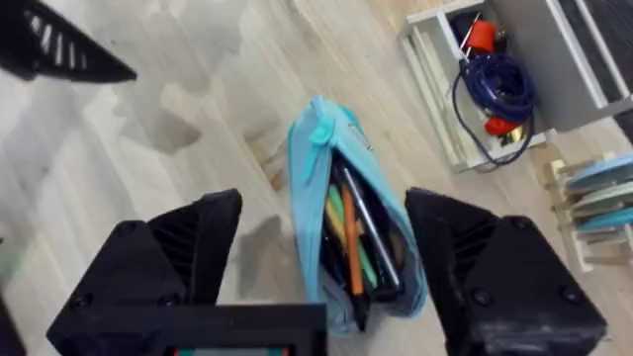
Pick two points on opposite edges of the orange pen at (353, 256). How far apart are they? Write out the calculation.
True size ≈ 10.8 cm
Opposite edges: (345, 185), (358, 295)
Size in pixels = √((358 - 345)² + (295 - 185)²) = 111 px
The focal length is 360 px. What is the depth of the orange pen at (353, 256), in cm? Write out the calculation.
Depth = focal length · true size / size in pixels = 360 · 10.8 / 111 = 35.0 cm
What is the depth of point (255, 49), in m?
0.432
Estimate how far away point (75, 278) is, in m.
0.372
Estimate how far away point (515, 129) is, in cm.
39.4
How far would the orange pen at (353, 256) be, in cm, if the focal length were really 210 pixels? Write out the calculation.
Depth = focal length · true size / size in pixels = 210 · 10.8 / 111 = 20.4 cm
